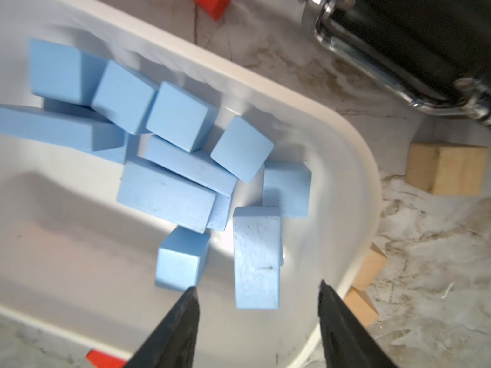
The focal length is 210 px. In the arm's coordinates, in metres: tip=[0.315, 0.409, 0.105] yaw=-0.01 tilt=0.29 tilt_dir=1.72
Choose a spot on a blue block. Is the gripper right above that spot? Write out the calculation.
Blue block: pixel (242, 150)
Where the gripper would land: (264, 253)
Offset right in the image ≈ -0.015 m
Offset up in the image ≈ 0.058 m
Image right, in the arm's axes = (cos(yaw), sin(yaw)) = (cos(-0.01), sin(-0.01)) = (1.000, -0.010)
Image up, in the arm's axes = (-sin(yaw), cos(yaw)) = (0.010, 1.000)
Move = offset right × image right + offset up × image up = -0.015 × (1.000, -0.010) + 0.058 × (0.010, 1.000) = (-0.014, 0.058) m
Target = tip + move = (0.315, 0.409) + (-0.014, 0.058) = (0.301, 0.467) m
Length of the move = √((-0.014)² + 0.058²) = 0.060 m
Lined up (within 0.02 m)? 0.060 ≥ 0.02, so no
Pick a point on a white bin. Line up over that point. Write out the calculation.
White bin: pixel (57, 250)
Where the gripper would land: (264, 253)
Offset right in the image ≈ -0.152 m
Offset up in the image ≈ -0.013 m
Image right, in the arm's axes = (cos(yaw), sin(yaw)) = (cos(-0.01), sin(-0.01)) = (1.000, -0.010)
Image up, in the arm's axes = (-sin(yaw), cos(yaw)) = (0.010, 1.000)
Move = offset right × image right + offset up × image up = -0.152 × (1.000, -0.010) + (-0.013) × (0.010, 1.000) = (-0.152, -0.011) m
Target = tip + move = (0.315, 0.409) + (-0.152, -0.011) = (0.163, 0.398) m
Length of the move = √((-0.152)² + (-0.011)²) = 0.152 m
Already lined up (within 0.02 m)? 0.152 ≥ 0.02, so no
